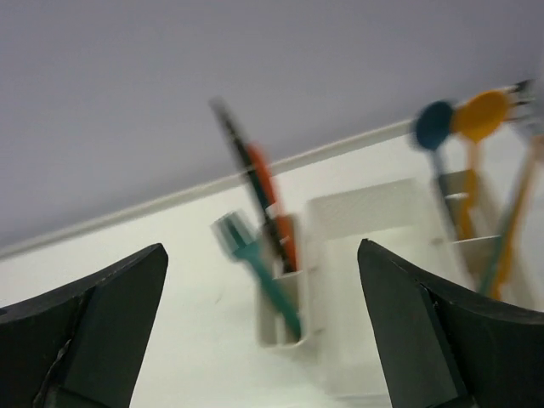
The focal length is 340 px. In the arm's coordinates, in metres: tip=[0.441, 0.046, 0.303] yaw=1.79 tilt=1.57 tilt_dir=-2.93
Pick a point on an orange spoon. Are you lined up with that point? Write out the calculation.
Orange spoon: at (256, 153)
Going straight down, the gripper lands at: (357, 381)
Error right in the picture ≈ -0.036 m
Error up in the picture ≈ 0.155 m
Picture right, in the arm's axes = (cos(yaw), sin(yaw)) = (cos(1.79), sin(1.79)) = (-0.217, 0.976)
Picture up, in the arm's axes = (-sin(yaw), cos(yaw)) = (-0.976, -0.217)
Move = error right × picture right + error up × picture up = -0.036 × (-0.217, 0.976) + 0.155 × (-0.976, -0.217) = (-0.143, -0.069) m
Goal = tip + move = (0.441, 0.046) + (-0.143, -0.069) = (0.298, -0.023) m
Length of the move = √((-0.143)² + (-0.069)²) = 0.159 m
Lined up (within 0.02 m)? 0.159 ≥ 0.02, so no
